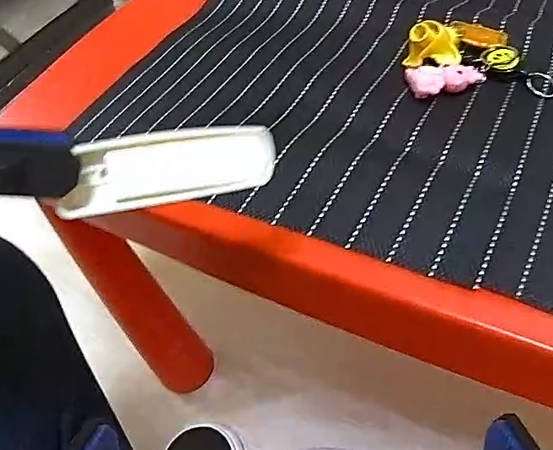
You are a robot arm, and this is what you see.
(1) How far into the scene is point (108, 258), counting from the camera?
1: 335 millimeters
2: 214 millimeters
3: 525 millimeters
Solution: 3: 525 millimeters
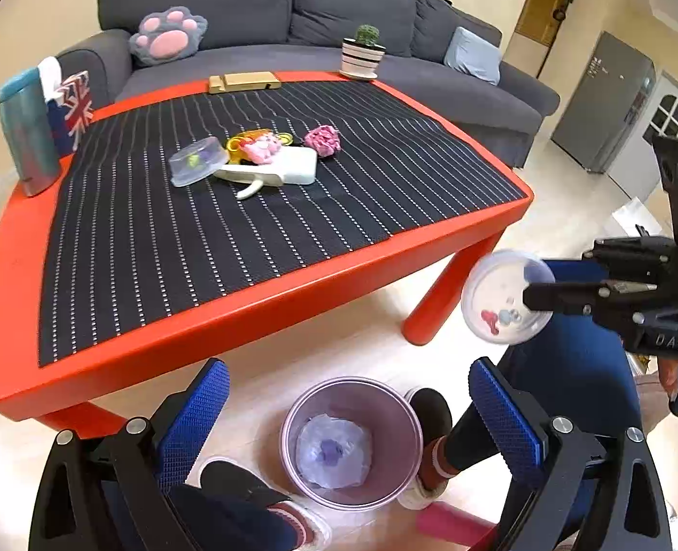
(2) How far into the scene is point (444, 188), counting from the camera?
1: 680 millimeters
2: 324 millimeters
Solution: 2: 324 millimeters
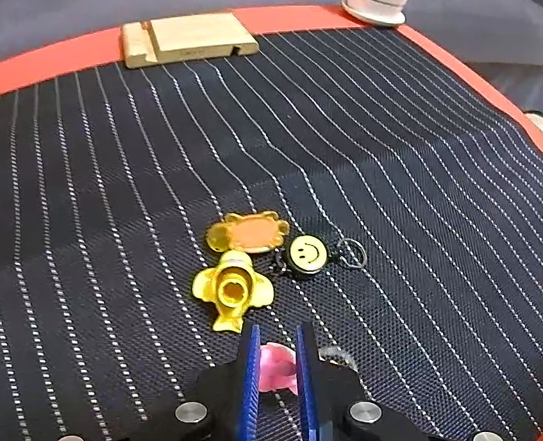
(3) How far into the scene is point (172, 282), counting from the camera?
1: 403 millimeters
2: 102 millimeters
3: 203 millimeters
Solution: 3: 203 millimeters
